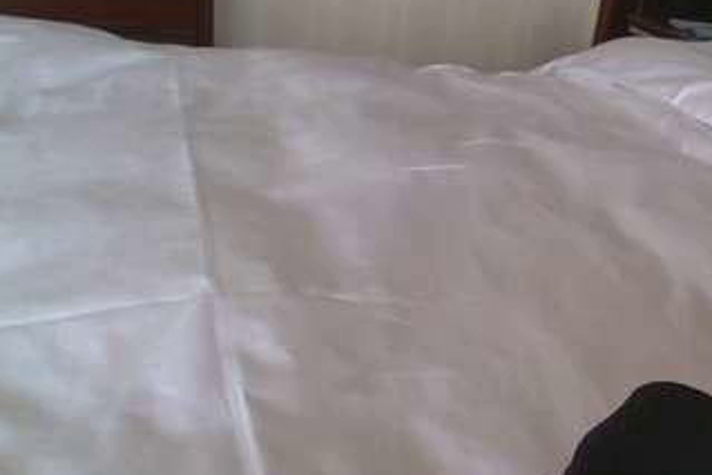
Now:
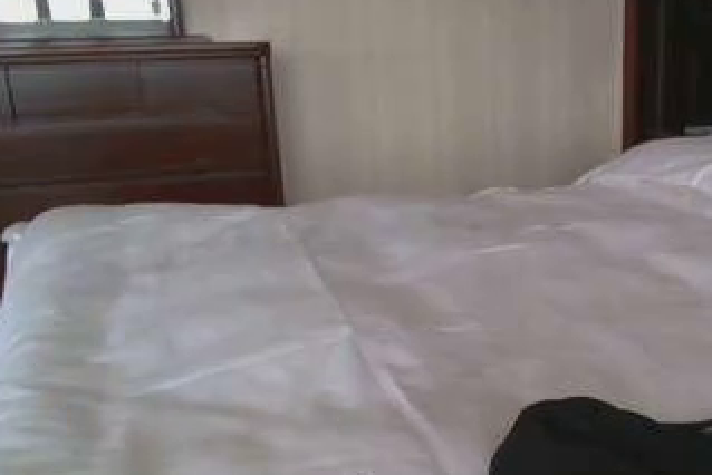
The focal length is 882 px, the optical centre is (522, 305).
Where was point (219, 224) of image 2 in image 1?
[93, 66]
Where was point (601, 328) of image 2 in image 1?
[540, 324]
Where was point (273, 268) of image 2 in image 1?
[138, 153]
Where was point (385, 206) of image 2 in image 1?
[307, 74]
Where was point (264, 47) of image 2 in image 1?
out of view
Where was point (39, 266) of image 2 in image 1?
out of view
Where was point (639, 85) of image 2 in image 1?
out of view
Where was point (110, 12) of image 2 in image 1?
out of view
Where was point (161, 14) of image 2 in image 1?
out of view
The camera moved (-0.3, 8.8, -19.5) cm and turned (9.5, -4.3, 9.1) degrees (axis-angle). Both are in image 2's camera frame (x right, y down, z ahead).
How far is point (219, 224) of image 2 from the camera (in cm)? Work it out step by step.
Match in image 1: (93, 66)
Lens distortion: small
With the camera's turn undone = (93, 66) rotated by (-9.5, 4.3, -9.1) degrees = (162, 283)
Shift in y = 283 − 224 = 59 px
Pixels from centre = 283 − 305 = -22 px
Depth = (focal length × move down − pixels from centre × move ahead) ÷ shift = (882 × 8.8 − (-22) × (-19.5)) ÷ 59 = (7761.6 − 429) ÷ 59 = 7332.6 ÷ 59 = 124.3 cm
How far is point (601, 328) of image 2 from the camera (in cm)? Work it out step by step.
Match in image 1: (540, 324)
Lens distortion: small
With the camera's turn undone = (540, 324) rotated by (-9.5, 4.3, -9.1) degrees = (622, 464)
Shift in y = 464 − 328 = 136 px
Pixels from centre = 464 − 305 = 159 px
Depth = (focal length × move down − pixels from centre × move ahead) ÷ shift = (882 × 8.8 − 159 × (-19.5)) ÷ 136 = (7761.6 − (-3100.5)) ÷ 136 = 10862.1 ÷ 136 = 79.9 cm
